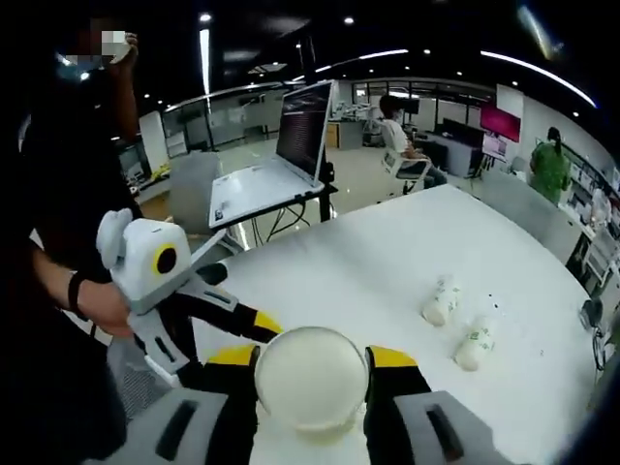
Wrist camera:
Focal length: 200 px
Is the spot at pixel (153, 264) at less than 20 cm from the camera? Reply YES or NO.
YES.

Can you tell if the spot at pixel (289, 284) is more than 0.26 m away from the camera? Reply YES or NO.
YES.

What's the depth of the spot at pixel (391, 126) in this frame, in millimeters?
Depth: 1507 mm.

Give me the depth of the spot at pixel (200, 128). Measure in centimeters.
Looks like 447.7 cm.

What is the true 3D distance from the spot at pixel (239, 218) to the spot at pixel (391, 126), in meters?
Close to 1.753 m.

